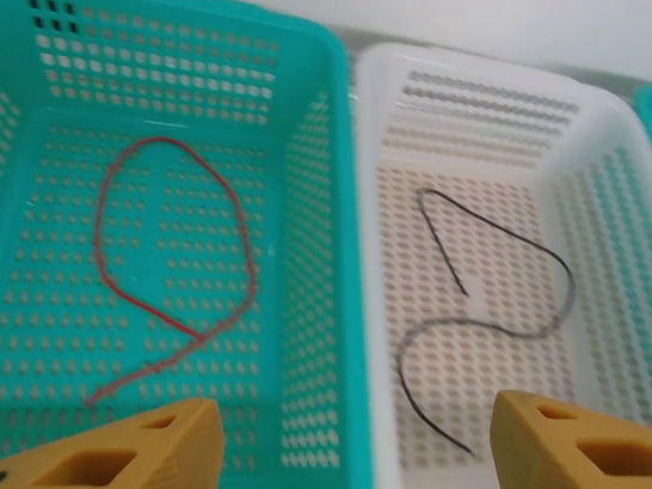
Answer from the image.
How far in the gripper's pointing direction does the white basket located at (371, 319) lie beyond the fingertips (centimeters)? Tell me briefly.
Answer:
14.7 centimetres ahead.
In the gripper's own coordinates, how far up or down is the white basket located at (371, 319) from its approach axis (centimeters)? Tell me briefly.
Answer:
Go 8.1 centimetres down.
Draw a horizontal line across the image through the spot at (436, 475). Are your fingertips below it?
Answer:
No.
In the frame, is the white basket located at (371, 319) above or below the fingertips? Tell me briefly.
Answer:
The white basket located at (371, 319) appears above the fingertips in the frame.
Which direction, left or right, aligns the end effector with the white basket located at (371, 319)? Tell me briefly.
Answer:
Easy: right.
